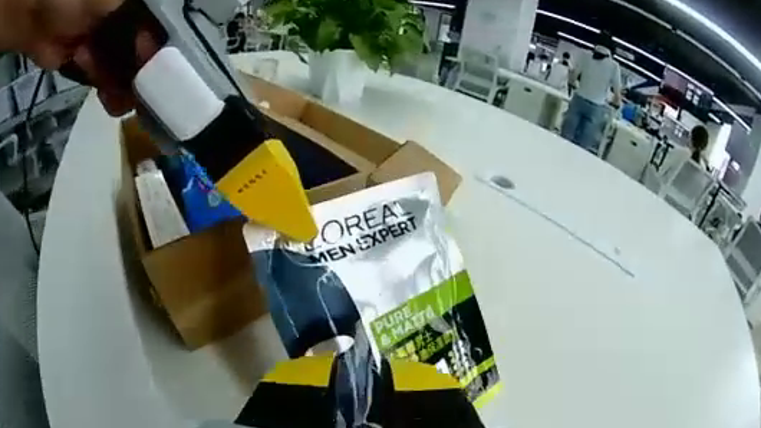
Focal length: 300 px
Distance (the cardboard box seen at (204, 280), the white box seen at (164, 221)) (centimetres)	6.5
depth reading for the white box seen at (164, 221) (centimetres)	17.8
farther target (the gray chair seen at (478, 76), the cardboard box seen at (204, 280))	gray chair
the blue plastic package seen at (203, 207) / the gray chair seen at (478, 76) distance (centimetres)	332.8
